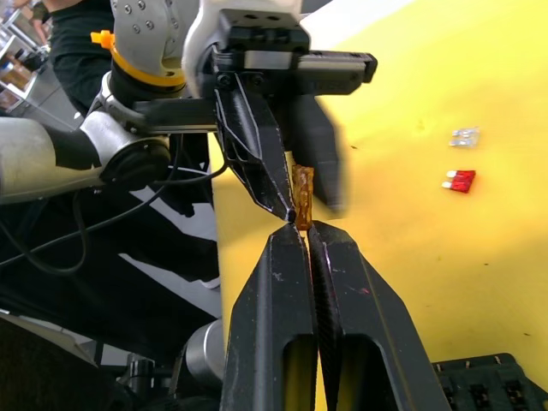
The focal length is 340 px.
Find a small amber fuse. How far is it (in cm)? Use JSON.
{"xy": [302, 199], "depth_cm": 10.1}
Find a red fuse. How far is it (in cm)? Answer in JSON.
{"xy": [461, 181], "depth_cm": 23.8}
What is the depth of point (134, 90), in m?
0.248
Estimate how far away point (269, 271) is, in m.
0.069
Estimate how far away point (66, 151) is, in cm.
24.6
